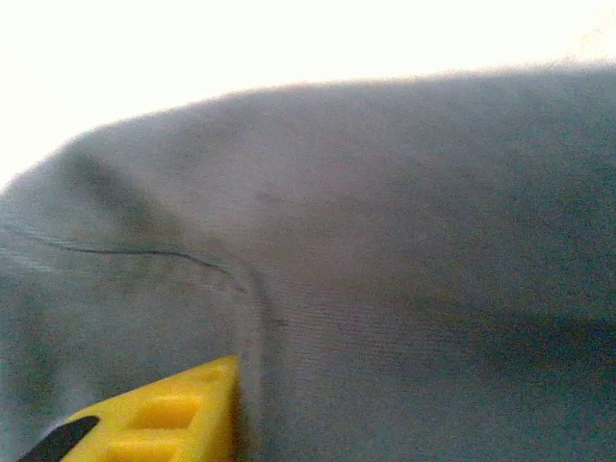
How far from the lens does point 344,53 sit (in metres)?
0.26

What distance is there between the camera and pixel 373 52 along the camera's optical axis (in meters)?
0.25

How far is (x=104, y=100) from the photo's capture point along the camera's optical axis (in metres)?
0.26

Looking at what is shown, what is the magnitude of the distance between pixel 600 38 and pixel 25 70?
398mm

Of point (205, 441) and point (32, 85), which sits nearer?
point (205, 441)

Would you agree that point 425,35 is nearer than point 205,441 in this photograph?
No

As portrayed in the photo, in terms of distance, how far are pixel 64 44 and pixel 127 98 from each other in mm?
78

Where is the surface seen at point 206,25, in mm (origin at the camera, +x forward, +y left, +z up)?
(275, 70, 152)

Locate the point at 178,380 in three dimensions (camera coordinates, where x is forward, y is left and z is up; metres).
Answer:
(0.076, 0.025, -0.030)

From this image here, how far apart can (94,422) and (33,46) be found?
0.33 metres

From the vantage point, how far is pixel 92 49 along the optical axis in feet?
0.91

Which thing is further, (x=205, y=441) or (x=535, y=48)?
(x=535, y=48)

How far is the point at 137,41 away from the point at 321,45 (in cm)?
13.7

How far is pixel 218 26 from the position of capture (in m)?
0.27

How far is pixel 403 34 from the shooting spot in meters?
0.26

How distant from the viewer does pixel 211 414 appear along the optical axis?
6.4 centimetres

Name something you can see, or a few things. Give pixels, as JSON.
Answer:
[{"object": "t-shirt", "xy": [386, 240]}]

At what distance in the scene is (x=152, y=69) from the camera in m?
0.27
